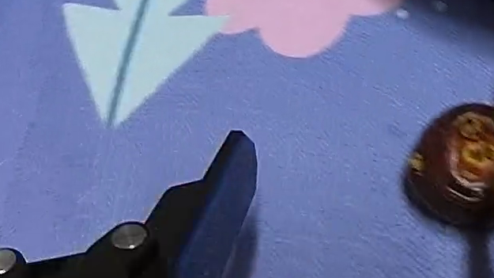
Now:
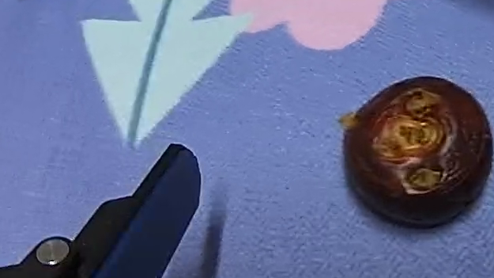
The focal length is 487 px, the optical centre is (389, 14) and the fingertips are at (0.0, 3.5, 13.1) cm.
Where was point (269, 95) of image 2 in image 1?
[239, 92]
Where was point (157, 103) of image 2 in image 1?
[135, 90]
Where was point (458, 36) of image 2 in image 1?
[411, 57]
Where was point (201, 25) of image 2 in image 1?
[178, 21]
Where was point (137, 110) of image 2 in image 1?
[115, 94]
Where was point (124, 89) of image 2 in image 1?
[103, 74]
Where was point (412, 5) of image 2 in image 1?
[372, 25]
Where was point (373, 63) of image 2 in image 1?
[334, 73]
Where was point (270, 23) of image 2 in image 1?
[243, 27]
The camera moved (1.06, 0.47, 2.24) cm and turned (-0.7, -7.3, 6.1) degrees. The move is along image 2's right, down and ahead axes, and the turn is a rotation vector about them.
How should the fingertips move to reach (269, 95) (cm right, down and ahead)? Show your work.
Match in image 1: (239, 92)
Lens distortion: small
Corrected for the turn = (239, 92) rotated by (0.7, 7.3, -6.1) degrees = (313, 96)
Disparity in x = 313 - 269 = 44 px
Pixels from centre = 313 - 389 = -76 px
Depth = (focal length × move right - pixels from centre × move ahead) / disparity = (487 × 1.06 - (-76) × 2.24) / 44 = (516.22 - (-170.24)) / 44 = 686.46 / 44 = 15.6 cm
Right of the camera ≈ -4.0 cm
Down from the camera ≈ 2.7 cm
Offset = (right, down, depth) - fingertips = (-4.0, 2.7, 15.6) - (0.0, 3.5, 13.1) = (-4.0, -0.8, 2.5) cm
Between the fingers? no
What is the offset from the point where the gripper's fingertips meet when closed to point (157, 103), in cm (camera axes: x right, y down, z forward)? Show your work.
Match in image 1: (135, 90)
Lens distortion: too large to triangulate
Depth by eye ≈ 16.4 cm
Right of the camera ≈ -8.6 cm
Down from the camera ≈ 3.3 cm
Offset = (right, down, depth) - fingertips = (-8.6, 3.3, 16.4) - (0.0, 3.5, 13.1) = (-8.6, -0.2, 3.3) cm
Between the fingers? no
